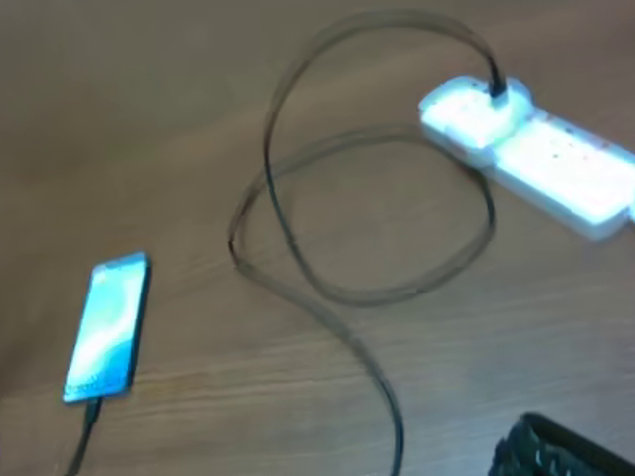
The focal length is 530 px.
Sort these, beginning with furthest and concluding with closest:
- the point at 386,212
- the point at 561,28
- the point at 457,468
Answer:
the point at 561,28 → the point at 386,212 → the point at 457,468

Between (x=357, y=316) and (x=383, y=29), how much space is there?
1.219ft

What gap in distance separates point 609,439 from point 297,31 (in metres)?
0.52

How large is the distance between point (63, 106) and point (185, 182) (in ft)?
0.71

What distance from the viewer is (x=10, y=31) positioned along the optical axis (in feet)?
1.97

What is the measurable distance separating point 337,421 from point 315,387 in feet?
0.11

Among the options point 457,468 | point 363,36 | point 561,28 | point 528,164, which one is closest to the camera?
point 457,468

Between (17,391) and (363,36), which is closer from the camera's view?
(17,391)

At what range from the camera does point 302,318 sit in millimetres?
463

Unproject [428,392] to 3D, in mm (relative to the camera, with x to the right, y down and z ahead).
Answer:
(79, 113, 391)

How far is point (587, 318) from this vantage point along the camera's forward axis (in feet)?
1.29

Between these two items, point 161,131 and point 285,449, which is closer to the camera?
point 285,449

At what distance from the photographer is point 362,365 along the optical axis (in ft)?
1.38

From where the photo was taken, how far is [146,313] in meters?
0.52

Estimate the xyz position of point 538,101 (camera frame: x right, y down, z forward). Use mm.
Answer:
(212, -132, 536)

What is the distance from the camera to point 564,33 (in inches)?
23.10

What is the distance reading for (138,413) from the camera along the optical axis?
17.77 inches

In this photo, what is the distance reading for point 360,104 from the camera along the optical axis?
2.047ft

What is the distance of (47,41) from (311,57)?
327mm

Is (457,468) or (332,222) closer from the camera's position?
(457,468)

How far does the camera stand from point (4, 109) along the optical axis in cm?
67.9

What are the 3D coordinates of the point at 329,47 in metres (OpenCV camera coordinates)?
(0.013, -0.234, 0.653)
